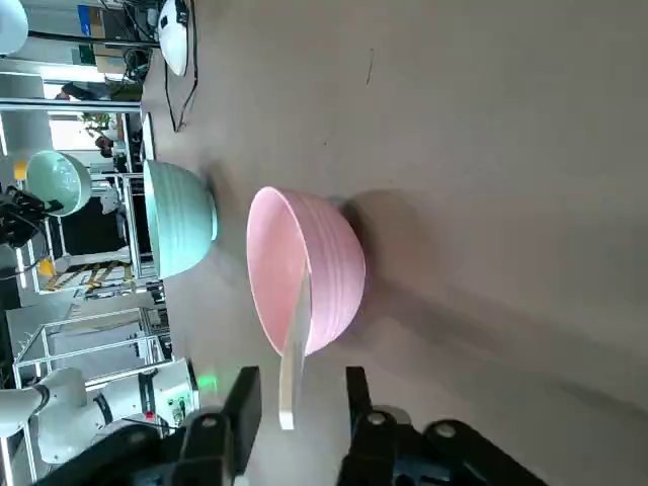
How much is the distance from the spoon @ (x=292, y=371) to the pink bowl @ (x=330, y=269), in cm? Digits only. 9.2
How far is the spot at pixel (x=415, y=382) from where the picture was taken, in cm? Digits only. 23.8
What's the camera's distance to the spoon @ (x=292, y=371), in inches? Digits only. 5.5
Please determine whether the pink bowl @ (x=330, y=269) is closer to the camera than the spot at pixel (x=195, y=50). yep
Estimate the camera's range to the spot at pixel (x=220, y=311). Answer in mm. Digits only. 731
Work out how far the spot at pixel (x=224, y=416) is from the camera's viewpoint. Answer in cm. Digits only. 11.0
